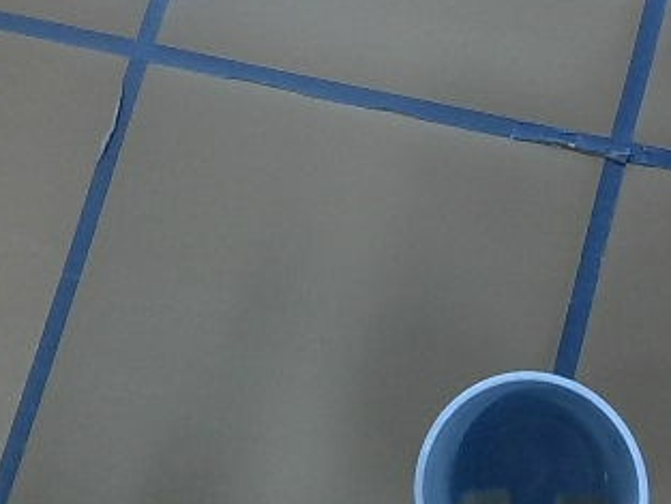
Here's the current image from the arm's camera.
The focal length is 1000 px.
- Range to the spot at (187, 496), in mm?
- 473 millimetres.
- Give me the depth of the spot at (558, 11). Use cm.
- 46.5 centimetres.
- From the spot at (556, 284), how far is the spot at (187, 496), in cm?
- 19.4 centimetres.
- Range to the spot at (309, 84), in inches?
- 19.3 inches.
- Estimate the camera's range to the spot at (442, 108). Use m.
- 0.472 metres.
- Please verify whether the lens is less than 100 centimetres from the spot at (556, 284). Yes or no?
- Yes.
